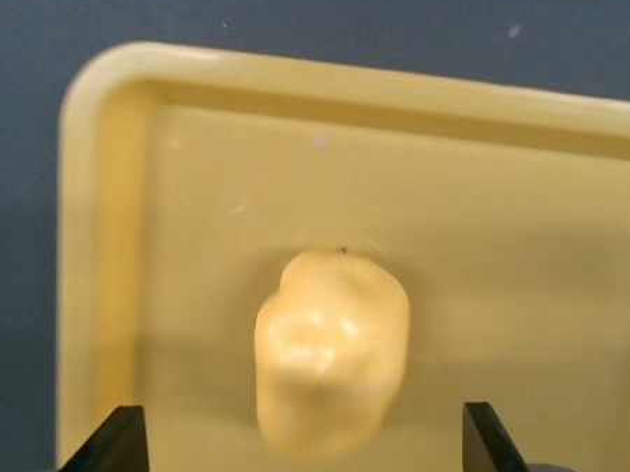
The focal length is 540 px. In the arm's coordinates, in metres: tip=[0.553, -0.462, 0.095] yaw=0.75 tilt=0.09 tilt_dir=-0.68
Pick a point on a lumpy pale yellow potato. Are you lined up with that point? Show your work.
Lumpy pale yellow potato: at (331, 329)
Going straight down, the gripper lands at: (311, 380)
Gap right in the image ≈ 0.008 m
Gap up in the image ≈ 0.019 m
Image right, in the arm's axes = (cos(yaw), sin(yaw)) = (cos(0.75), sin(0.75)) = (0.732, 0.682)
Image up, in the arm's axes = (-sin(yaw), cos(yaw)) = (-0.682, 0.732)
Move = gap right · image right + gap up · image up = 0.008 · (0.732, 0.682) + 0.019 · (-0.682, 0.732) = (-0.007, 0.019) m
Target = tip + move = (0.553, -0.462) + (-0.007, 0.019) = (0.546, -0.443) m
Length of the move = √((-0.007)² + 0.019²) = 0.02025 m
Lined up (within 0.02 m)? 0.02025 ≥ 0.02, so no
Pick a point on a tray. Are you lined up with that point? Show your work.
Tray: at (583, 250)
Going straight down, the gripper lands at: (311, 380)
Gap right in the image ≈ 0.127 m
Gap up in the image ≈ 0.035 m
Image right, in the arm's axes = (cos(yaw), sin(yaw)) = (cos(0.75), sin(0.75)) = (0.732, 0.682)
Image up, in the arm's axes = (-sin(yaw), cos(yaw)) = (-0.682, 0.732)
Move = gap right · image right + gap up · image up = 0.127 · (0.732, 0.682) + 0.035 · (-0.682, 0.732) = (0.069, 0.112) m
Target = tip + move = (0.553, -0.462) + (0.069, 0.112) = (0.622, -0.350) m
Length of the move = √(0.069² + 0.112²) = 0.132 m
Lined up (within 0.02 m)? 0.132 ≥ 0.02, so no
